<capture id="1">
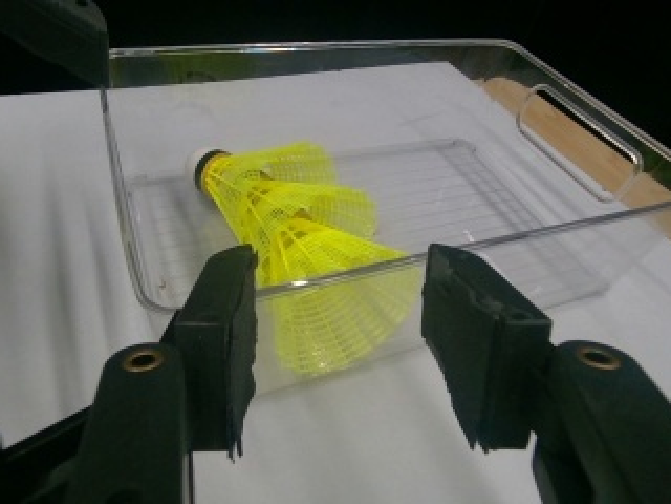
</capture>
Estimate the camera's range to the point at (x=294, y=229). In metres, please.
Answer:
0.183
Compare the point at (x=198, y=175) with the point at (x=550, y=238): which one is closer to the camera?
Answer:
point at (x=550, y=238)
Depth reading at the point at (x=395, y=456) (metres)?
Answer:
0.185
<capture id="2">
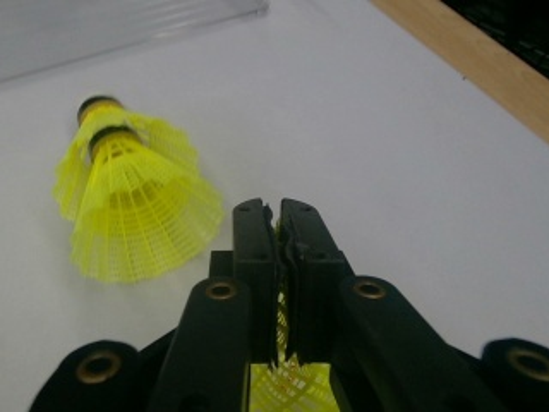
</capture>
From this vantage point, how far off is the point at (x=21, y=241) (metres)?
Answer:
0.172
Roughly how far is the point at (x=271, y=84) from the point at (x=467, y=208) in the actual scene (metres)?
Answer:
0.144
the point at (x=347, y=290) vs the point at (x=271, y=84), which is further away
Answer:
point at (x=271, y=84)
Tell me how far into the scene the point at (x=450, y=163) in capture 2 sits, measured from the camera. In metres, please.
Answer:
0.246
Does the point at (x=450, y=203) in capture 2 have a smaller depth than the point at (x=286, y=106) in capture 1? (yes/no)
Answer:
yes
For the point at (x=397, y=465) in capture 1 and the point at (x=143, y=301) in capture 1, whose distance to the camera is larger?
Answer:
point at (x=397, y=465) in capture 1
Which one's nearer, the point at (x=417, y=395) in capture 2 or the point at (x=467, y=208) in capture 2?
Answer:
point at (x=417, y=395) in capture 2
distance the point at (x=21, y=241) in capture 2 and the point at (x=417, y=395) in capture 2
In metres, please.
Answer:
0.188
